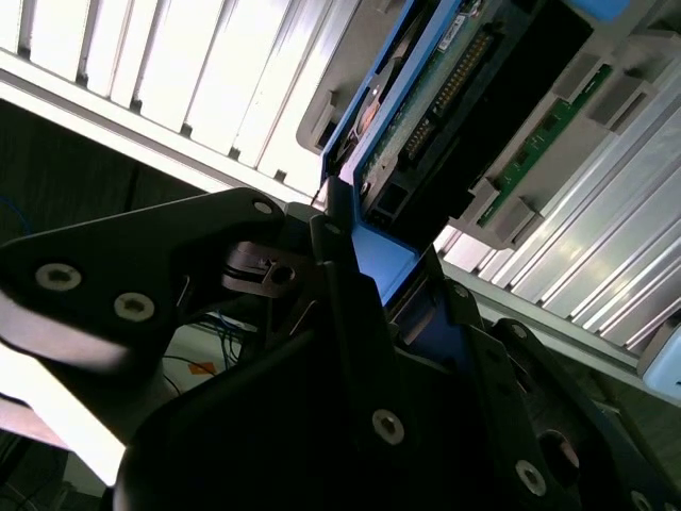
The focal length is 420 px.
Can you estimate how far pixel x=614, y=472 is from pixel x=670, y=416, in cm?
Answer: Straight line: 225.4 centimeters.
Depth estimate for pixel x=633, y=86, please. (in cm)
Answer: 28.1 centimeters.
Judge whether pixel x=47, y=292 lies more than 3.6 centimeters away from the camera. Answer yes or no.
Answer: yes
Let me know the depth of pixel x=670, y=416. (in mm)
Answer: It's roughly 1765 millimeters from the lens.
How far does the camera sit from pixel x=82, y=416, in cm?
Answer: It's 6.4 centimeters away.
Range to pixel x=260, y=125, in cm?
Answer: 32.3 centimeters.
